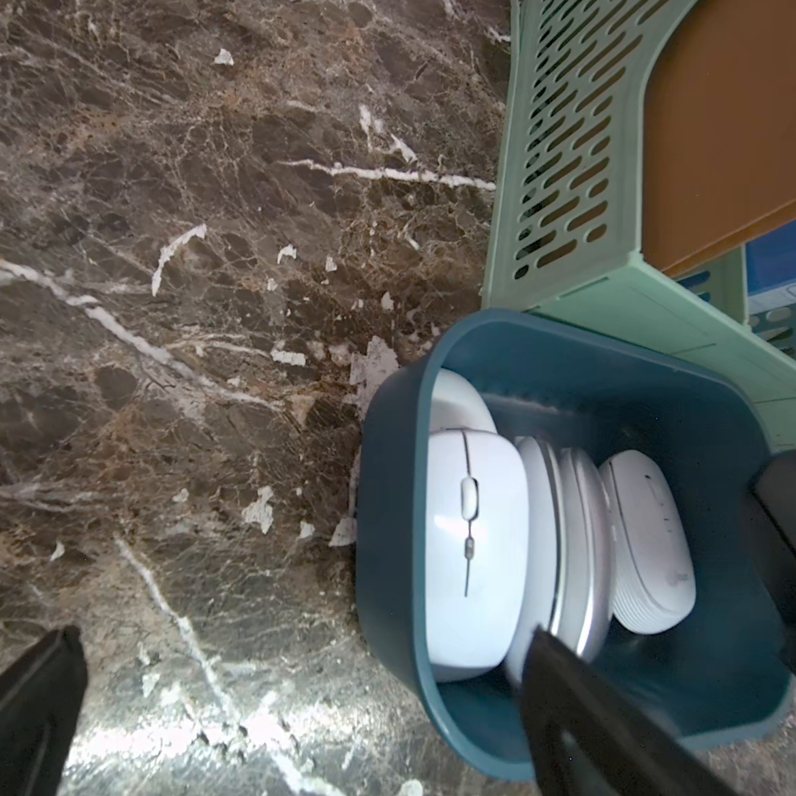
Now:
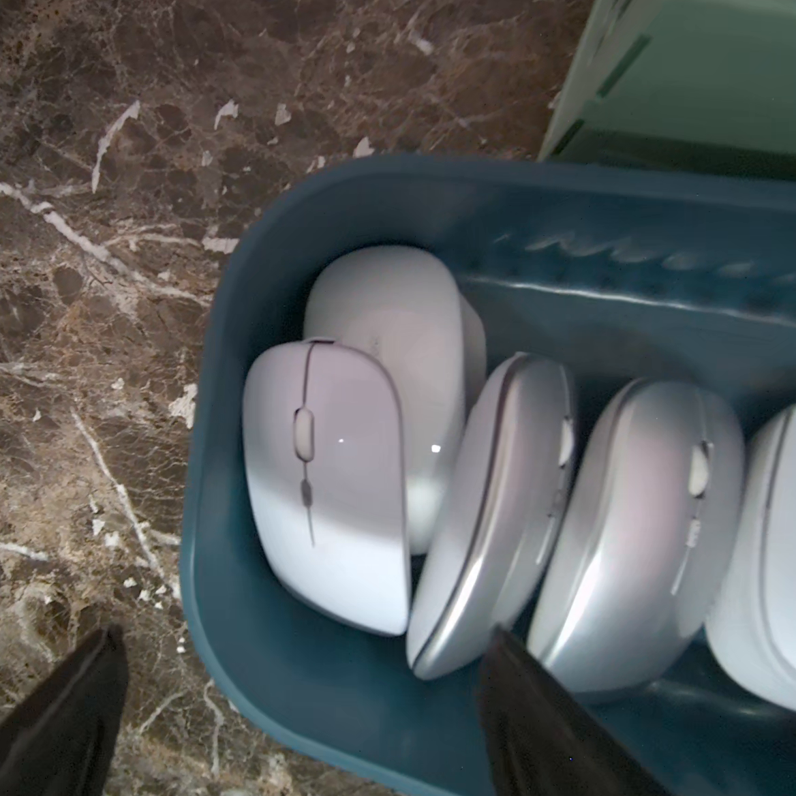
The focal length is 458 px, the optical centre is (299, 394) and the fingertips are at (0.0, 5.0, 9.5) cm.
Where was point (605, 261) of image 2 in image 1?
[535, 383]
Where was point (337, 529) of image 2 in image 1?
[487, 575]
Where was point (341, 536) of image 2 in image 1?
[489, 580]
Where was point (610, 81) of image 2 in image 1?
[571, 292]
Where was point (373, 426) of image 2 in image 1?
[513, 485]
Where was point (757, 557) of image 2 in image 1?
[626, 542]
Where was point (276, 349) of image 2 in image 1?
[437, 436]
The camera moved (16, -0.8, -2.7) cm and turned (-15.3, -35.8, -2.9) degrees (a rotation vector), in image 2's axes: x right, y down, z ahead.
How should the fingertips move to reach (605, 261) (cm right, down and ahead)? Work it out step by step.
In image 1: (535, 383)
Lens distortion: small
Corrected for the turn = (535, 383) rotated by (15.3, 35.8, 2.9) degrees = (1260, 212)
Parallax in x = 1260 − 605 = 655 px
Pixels from centre = 1260 − 299 = 961 px
Depth = (focal length × move right − pixels from centre × move ahead) / parallax = (458 × 16 − 961 × (-2.7)) / 655 = (7328 − (-2594.7)) / 655 = 9922.7 / 655 = 15.1 cm
Right of the camera ≈ 10.1 cm
Down from the camera ≈ -4.1 cm
From the fingertips = (right, down, depth) − fingertips = (10.1, -4.1, 15.1) − (0.0, 5.0, 9.5) = (10.1, -9.1, 5.6) cm
Between the fingers? no
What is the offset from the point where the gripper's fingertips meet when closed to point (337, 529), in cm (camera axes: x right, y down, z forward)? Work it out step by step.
In image 1: (487, 575)
Lens distortion: small
Corrected for the turn = (487, 575) rotated by (15.3, 35.8, 2.9) degrees = (957, 537)
Parallax in x = 957 − 337 = 620 px
Pixels from centre = 957 − 299 = 658 px
Depth = (focal length × move right − pixels from centre × move ahead) / parallax = (458 × 16 − 658 × (-2.7)) / 620 = (7328 − (-1776.6)) / 620 = 9104.6 / 620 = 14.7 cm
Right of the camera ≈ 1.2 cm
Down from the camera ≈ 4.1 cm
From the fingertips = (right, down, depth) − fingertips = (1.2, 4.1, 14.7) − (0.0, 5.0, 9.5) = (1.2, -0.9, 5.2) cm
Between the fingers? no
